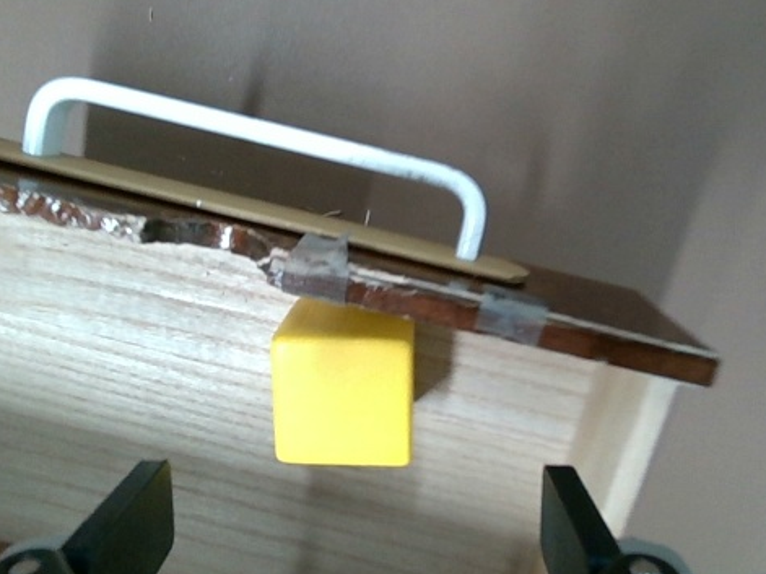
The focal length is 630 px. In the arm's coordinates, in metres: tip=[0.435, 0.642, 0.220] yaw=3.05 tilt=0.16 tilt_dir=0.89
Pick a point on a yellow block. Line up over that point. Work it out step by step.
Yellow block: pixel (340, 358)
Going straight down, the gripper lands at: (385, 382)
Offset right in the image ≈ -0.016 m
Offset up in the image ≈ 0.009 m
Image right, in the arm's axes = (cos(yaw), sin(yaw)) = (cos(3.05), sin(3.05)) = (-0.996, 0.091)
Image up, in the arm's axes = (-sin(yaw), cos(yaw)) = (-0.091, -0.996)
Move = offset right × image right + offset up × image up = -0.016 × (-0.996, 0.091) + 0.009 × (-0.091, -0.996) = (0.015, -0.010) m
New position = tip + move = (0.435, 0.642) + (0.015, -0.010) = (0.450, 0.632) m
Distance to move = √(0.015² + (-0.010)²) = 0.018 m
Lined up already (within 0.02 m)? 0.018 < 0.02, so yes
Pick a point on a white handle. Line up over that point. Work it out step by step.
White handle: pixel (51, 103)
Going straight down, the gripper lands at: (385, 382)
Offset right in the image ≈ -0.118 m
Offset up in the image ≈ 0.096 m
Image right, in the arm's axes = (cos(yaw), sin(yaw)) = (cos(3.05), sin(3.05)) = (-0.996, 0.091)
Image up, in the arm's axes = (-sin(yaw), cos(yaw)) = (-0.091, -0.996)
Move = offset right × image right + offset up × image up = -0.118 × (-0.996, 0.091) + 0.096 × (-0.091, -0.996) = (0.109, -0.106) m
New position = tip + move = (0.435, 0.642) + (0.109, -0.106) = (0.544, 0.536) m
Distance to move = √(0.109² + (-0.106)²) = 0.152 m
Lined up already (within 0.02 m)? 0.152 ≥ 0.02, so no
